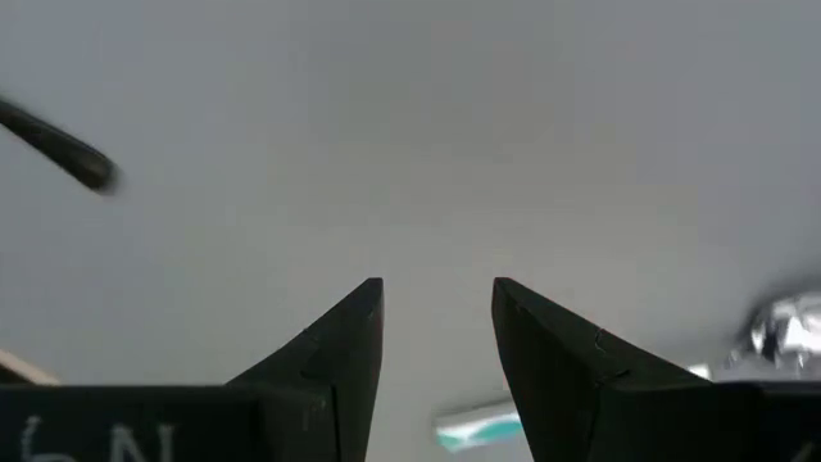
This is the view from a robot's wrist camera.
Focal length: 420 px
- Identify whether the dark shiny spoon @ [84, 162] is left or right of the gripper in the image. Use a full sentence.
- To grasp the dark shiny spoon @ [84, 162], the jaws have to slide left.
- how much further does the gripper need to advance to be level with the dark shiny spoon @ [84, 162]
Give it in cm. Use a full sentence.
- Along where the gripper points, the separation between its tips and the dark shiny spoon @ [84, 162] is 8.1 cm.
